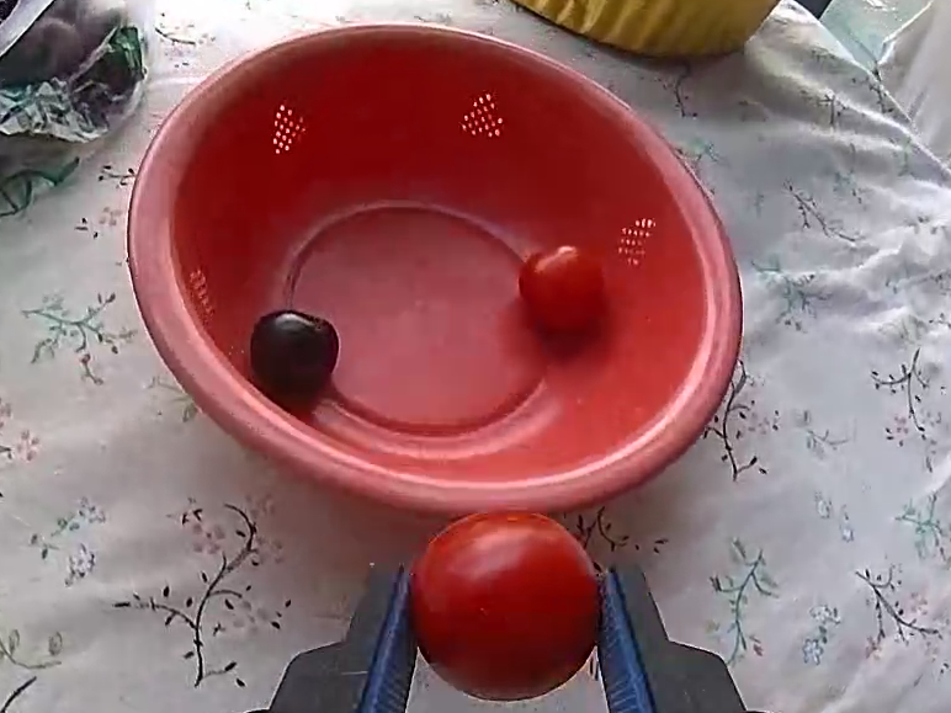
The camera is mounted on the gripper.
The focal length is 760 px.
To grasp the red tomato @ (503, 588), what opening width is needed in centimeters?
3 centimetres.
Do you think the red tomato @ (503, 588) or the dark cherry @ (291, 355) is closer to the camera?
The red tomato.
